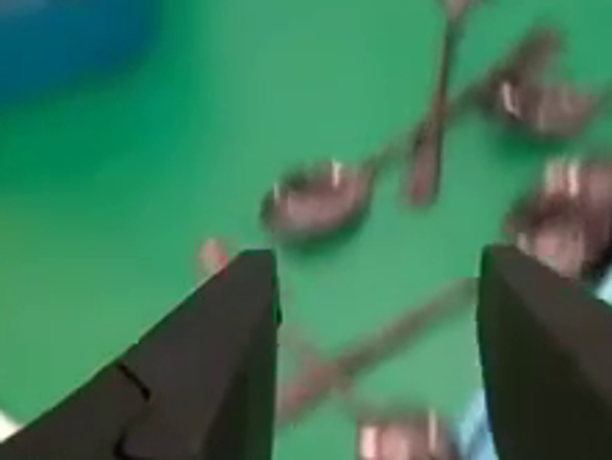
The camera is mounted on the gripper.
- Give me the depth of pixel <18, 317>.
- It's roughly 45.8 centimeters from the lens.
- How far are pixel <342, 278> and pixel <56, 372> from each other?
- They're about 14.5 centimeters apart.
- Looking at this photo, what's the depth of pixel <59, 336>?
- About 44.5 centimeters.
